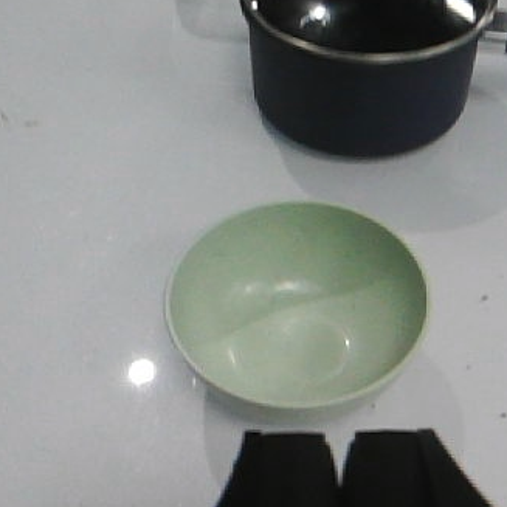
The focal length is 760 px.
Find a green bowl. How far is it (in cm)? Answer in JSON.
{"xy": [296, 300], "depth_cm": 46.0}
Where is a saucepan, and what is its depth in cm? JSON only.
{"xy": [366, 25], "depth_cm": 48.6}
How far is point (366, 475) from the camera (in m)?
0.10
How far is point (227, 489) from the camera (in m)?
0.10
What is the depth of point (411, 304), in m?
0.41
